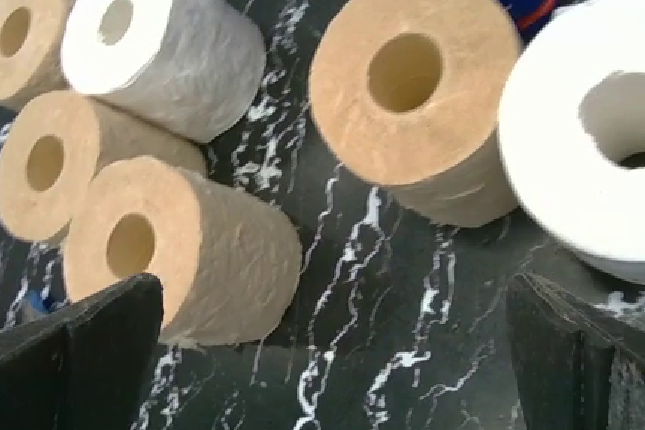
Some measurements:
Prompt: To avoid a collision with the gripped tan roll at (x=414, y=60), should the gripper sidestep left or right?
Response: Left.

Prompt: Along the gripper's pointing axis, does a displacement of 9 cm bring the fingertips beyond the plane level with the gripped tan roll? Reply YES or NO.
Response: NO.

